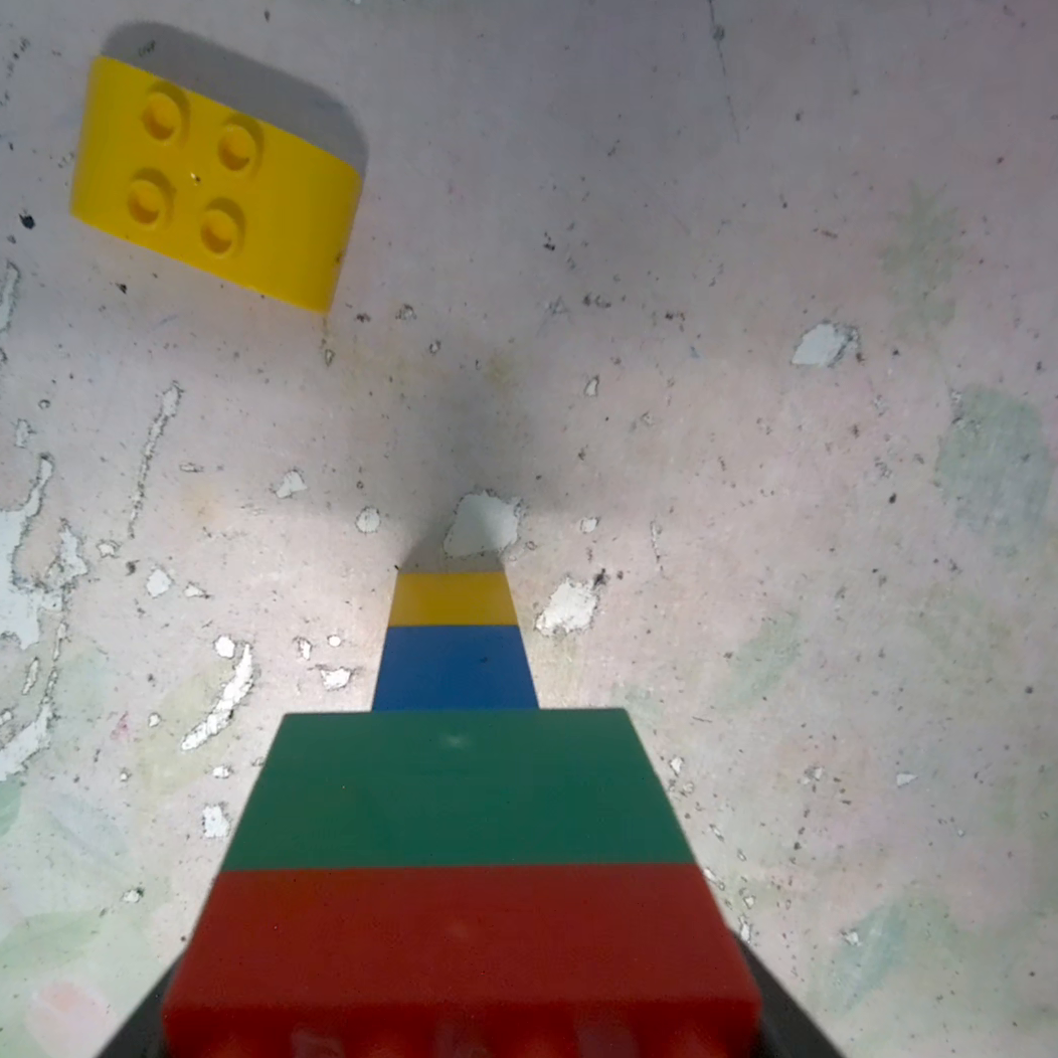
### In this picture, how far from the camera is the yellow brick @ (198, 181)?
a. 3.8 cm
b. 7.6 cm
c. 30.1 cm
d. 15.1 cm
d

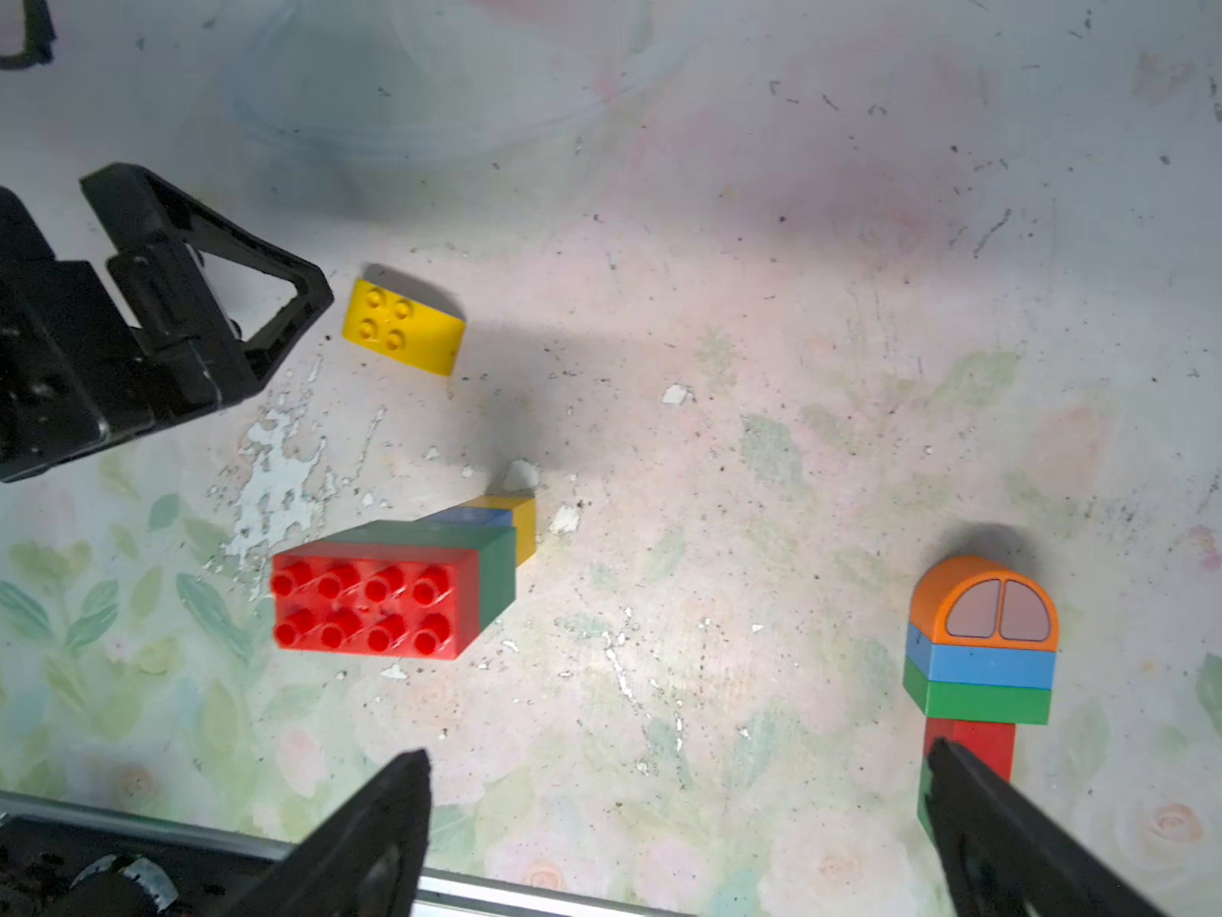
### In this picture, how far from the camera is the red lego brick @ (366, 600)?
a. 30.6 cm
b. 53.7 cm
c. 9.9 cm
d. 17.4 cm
d

